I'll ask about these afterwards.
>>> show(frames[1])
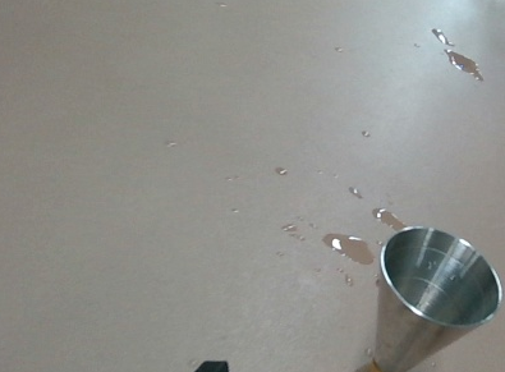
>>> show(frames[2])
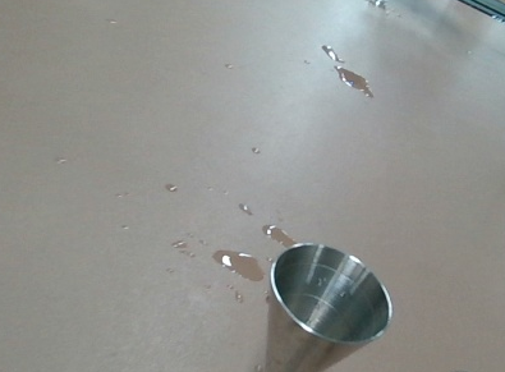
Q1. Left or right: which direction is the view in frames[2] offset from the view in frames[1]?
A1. right

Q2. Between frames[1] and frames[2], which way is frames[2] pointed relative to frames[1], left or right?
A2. right

